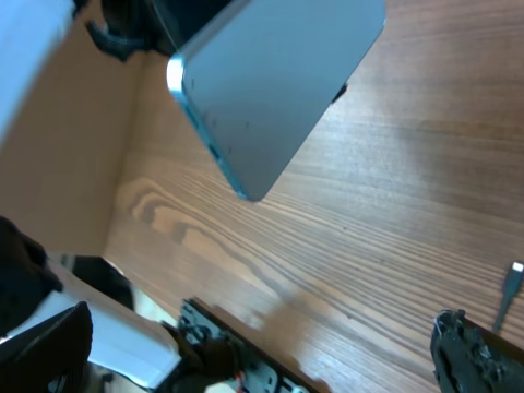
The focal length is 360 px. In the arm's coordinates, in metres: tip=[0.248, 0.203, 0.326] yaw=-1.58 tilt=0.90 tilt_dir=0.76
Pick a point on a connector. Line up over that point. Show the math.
Connector: at (512, 277)
Going straight down, the gripper lands at: (490, 275)
Offset right in the image ≈ 0.018 m
Offset up in the image ≈ -0.001 m
Image right, in the arm's axes = (cos(yaw), sin(yaw)) = (cos(-1.58), sin(-1.58)) = (-0.009, -1.000)
Image up, in the arm's axes = (-sin(yaw), cos(yaw)) = (1.000, -0.009)
Move = offset right × image right + offset up × image up = 0.018 × (-0.009, -1.000) + (-0.001) × (1.000, -0.009) = (-0.001, -0.018) m
Target = tip + move = (0.248, 0.203) + (-0.001, -0.018) = (0.247, 0.185) m
Distance to move = √((-0.001)² + (-0.018)²) = 0.018 m
Lined up before the move (within 0.02 m)? 0.018 < 0.02, so yes
